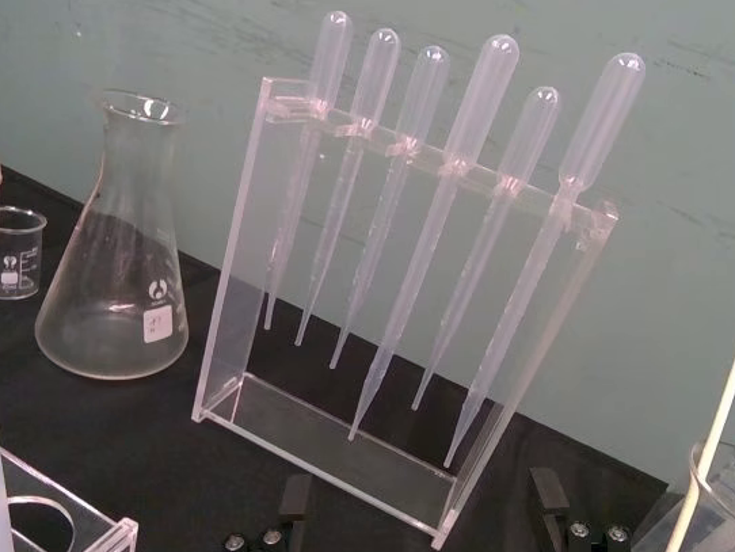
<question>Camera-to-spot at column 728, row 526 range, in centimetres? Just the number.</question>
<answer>20.8</answer>
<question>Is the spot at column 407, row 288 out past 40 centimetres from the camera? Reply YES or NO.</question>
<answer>NO</answer>
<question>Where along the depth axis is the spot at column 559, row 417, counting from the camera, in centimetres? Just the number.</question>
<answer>66.9</answer>
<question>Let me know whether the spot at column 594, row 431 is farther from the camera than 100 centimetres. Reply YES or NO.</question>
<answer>NO</answer>
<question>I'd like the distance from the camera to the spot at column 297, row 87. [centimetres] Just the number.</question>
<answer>24.8</answer>
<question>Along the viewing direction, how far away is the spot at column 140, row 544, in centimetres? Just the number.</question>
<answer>23.0</answer>
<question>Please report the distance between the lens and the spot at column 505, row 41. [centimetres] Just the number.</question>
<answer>19.8</answer>
